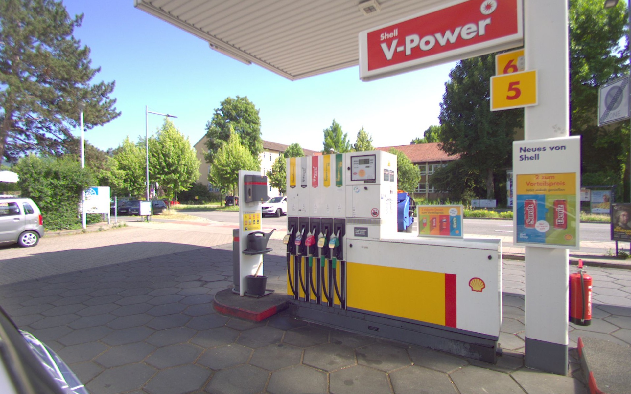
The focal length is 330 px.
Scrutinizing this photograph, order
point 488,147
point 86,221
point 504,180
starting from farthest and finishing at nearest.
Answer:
point 504,180 > point 488,147 > point 86,221

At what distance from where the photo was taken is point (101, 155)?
74.4 feet

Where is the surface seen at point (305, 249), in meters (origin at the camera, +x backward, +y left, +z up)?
(-9.39, 0.15, -1.50)

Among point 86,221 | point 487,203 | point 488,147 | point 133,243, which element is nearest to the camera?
point 133,243

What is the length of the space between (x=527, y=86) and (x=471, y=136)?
34.9 m

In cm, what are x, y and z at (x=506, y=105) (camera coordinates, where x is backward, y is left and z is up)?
(-280, -167, 75)

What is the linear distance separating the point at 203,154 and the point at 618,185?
58.1m

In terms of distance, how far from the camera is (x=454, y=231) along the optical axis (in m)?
3.21

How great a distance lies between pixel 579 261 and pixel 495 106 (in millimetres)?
6056

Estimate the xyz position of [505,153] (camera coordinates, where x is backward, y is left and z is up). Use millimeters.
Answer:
(-34582, -20607, 4338)

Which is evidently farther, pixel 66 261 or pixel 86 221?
pixel 86 221

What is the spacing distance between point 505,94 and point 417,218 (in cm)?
131

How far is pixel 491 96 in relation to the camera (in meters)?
2.79

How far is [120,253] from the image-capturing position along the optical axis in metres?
9.22

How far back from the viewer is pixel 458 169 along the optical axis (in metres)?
44.1

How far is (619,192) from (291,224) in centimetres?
3965

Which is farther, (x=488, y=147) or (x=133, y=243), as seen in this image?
(x=488, y=147)

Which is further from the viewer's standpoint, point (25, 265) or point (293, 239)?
point (293, 239)

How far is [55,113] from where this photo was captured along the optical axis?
19.9 m

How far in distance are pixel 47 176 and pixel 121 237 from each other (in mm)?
3962

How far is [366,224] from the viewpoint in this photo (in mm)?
3466

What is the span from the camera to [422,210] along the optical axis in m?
3.38

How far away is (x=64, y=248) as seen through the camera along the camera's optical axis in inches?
417
